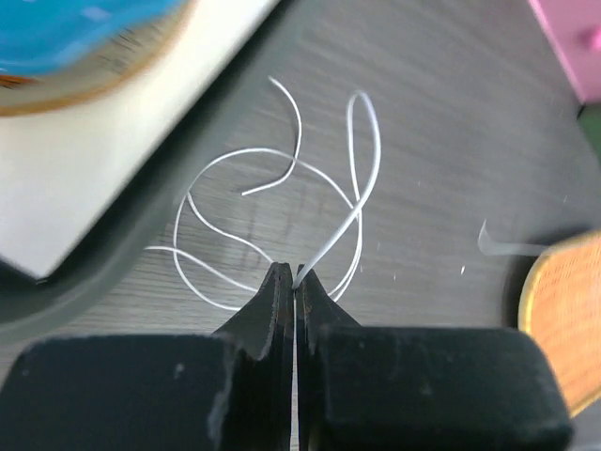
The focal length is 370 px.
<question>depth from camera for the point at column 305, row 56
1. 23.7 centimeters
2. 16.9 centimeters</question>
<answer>1. 23.7 centimeters</answer>
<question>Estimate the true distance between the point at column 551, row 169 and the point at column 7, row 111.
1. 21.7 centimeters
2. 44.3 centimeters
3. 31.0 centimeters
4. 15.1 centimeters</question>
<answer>2. 44.3 centimeters</answer>
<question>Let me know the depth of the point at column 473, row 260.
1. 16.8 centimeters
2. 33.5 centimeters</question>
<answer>2. 33.5 centimeters</answer>
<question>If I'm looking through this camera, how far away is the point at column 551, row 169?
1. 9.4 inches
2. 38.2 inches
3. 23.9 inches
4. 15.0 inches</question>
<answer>4. 15.0 inches</answer>
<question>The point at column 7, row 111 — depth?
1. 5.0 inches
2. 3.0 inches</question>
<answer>1. 5.0 inches</answer>
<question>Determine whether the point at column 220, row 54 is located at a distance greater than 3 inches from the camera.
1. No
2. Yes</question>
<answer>2. Yes</answer>
